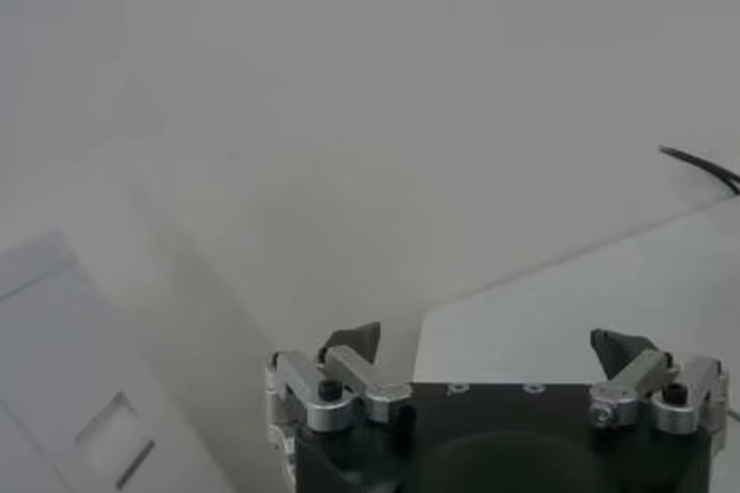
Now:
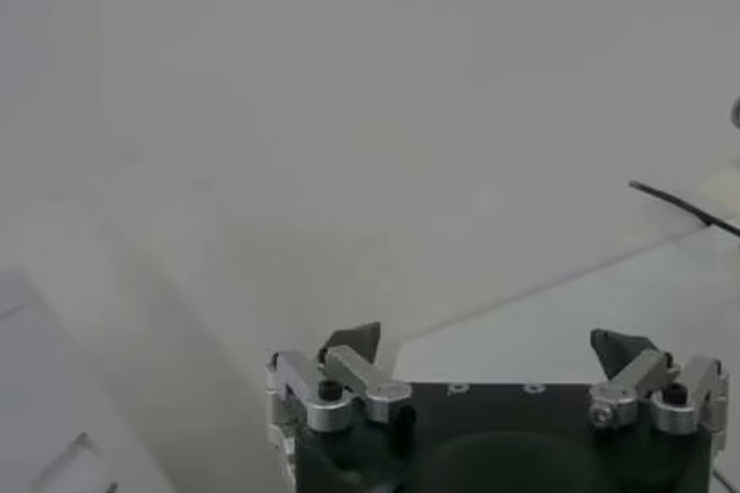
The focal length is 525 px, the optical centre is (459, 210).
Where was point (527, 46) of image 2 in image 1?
[557, 9]
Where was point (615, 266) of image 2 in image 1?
[643, 234]
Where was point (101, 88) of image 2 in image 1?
[129, 54]
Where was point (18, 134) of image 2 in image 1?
[50, 101]
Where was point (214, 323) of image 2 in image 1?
[242, 290]
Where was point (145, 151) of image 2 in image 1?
[174, 118]
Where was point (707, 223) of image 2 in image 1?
[738, 191]
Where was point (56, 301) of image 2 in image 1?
[89, 267]
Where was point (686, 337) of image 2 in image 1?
[719, 302]
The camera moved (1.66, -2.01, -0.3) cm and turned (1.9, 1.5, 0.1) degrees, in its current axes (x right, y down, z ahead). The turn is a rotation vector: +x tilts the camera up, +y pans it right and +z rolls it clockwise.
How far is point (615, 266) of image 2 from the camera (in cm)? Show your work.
In image 1: (643, 234)
Lens distortion: small
Corrected for the turn = (643, 234) rotated by (-1.9, -1.5, -0.1) degrees = (628, 251)
Disparity in y = 251 - 266 = -15 px
Pixels from centre = 251 - 210 = 41 px
Depth = (focal length × move down - pixels from centre × move ahead) / disparity = (525 × (-2.01) - 41 × (-0.3)) / (-15) = (-1055.25 - (-12.3)) / (-15) = -1042.95 / (-15) = 69.5 cm
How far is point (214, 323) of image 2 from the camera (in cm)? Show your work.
In image 1: (242, 290)
Lens distortion: small
Corrected for the turn = (242, 290) rotated by (-1.9, -1.5, -0.1) degrees = (225, 309)
Disparity in y = 309 - 323 = -14 px
Pixels from centre = 309 - 210 = 99 px
Depth = (focal length × move down - pixels from centre × move ahead) / disparity = (525 × (-2.01) - 99 × (-0.3)) / (-14) = (-1055.25 - (-29.7)) / (-14) = -1025.55 / (-14) = 73.3 cm
